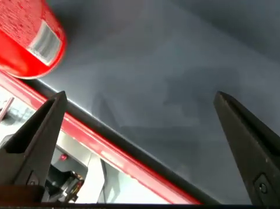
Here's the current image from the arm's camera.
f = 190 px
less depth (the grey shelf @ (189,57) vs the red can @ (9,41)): The red can.
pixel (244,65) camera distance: 18.5 centimeters.
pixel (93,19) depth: 18.2 centimeters.
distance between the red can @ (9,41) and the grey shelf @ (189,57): 14.4 centimeters.
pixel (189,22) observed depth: 18.8 centimeters.
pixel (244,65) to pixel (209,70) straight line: 3.3 centimeters.
